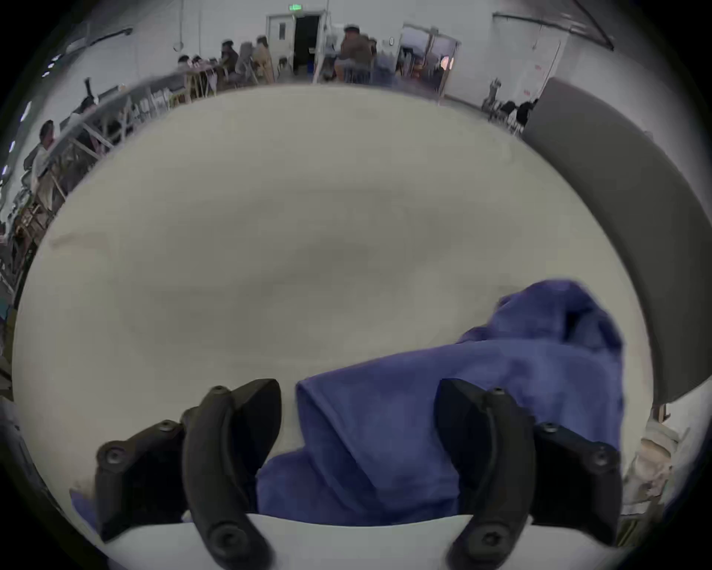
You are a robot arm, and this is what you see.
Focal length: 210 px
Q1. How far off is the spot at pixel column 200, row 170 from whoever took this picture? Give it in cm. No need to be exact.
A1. Close to 19 cm.

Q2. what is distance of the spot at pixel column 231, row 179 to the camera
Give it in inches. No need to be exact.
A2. It's about 7 in away.

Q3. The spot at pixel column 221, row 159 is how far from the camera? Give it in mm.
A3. 210 mm, roughly.

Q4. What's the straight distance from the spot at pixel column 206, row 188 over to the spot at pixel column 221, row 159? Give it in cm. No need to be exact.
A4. Straight line: 7 cm.

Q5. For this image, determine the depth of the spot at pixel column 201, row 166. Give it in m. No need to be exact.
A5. Somewhere near 0.20 m.

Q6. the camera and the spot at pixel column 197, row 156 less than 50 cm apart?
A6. Yep

